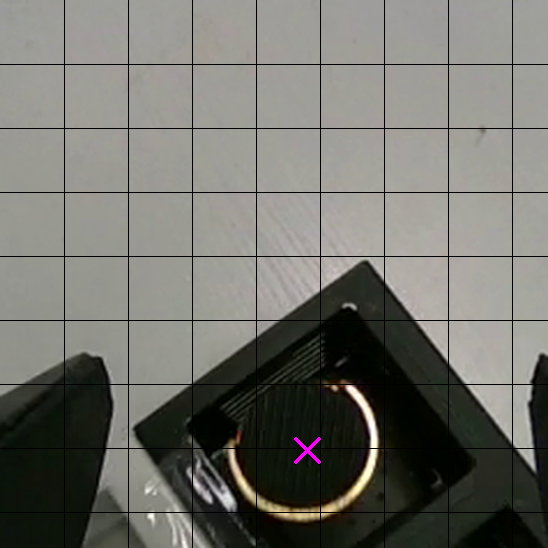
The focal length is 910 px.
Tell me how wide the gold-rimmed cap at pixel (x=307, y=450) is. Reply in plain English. The estimated width of the gold-rimmed cap at pixel (x=307, y=450) is 4 cm.
